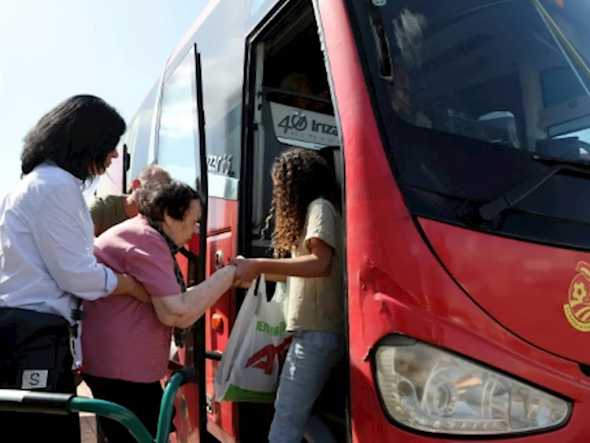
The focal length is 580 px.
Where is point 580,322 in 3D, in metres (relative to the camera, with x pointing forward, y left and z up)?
(1.71, -0.85, -0.30)

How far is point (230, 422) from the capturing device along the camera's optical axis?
2.72 metres

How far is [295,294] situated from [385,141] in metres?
0.79

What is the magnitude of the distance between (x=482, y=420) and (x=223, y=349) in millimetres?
1499

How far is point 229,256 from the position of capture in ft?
9.18

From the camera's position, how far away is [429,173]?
1781mm

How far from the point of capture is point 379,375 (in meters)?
1.70

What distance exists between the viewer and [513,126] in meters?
2.02

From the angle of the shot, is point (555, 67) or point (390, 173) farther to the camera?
point (555, 67)

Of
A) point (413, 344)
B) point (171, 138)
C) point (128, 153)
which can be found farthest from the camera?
point (128, 153)

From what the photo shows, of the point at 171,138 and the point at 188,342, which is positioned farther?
the point at 171,138

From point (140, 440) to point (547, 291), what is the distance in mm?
1236

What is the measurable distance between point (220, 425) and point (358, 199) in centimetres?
162

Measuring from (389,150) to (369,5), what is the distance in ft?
1.93

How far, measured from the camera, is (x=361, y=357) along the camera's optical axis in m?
1.75

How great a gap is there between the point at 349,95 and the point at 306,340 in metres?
0.93

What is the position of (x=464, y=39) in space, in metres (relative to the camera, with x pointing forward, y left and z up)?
(2.15, -0.63, 0.68)

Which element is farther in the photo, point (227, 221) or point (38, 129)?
point (227, 221)

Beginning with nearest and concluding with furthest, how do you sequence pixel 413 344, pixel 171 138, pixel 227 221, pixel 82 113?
pixel 413 344 → pixel 82 113 → pixel 227 221 → pixel 171 138

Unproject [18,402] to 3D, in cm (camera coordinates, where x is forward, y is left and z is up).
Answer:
(154, 73, -47)

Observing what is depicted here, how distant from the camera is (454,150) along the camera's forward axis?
6.03 ft

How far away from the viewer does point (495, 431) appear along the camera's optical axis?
1.61m

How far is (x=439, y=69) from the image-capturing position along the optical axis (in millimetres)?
2084
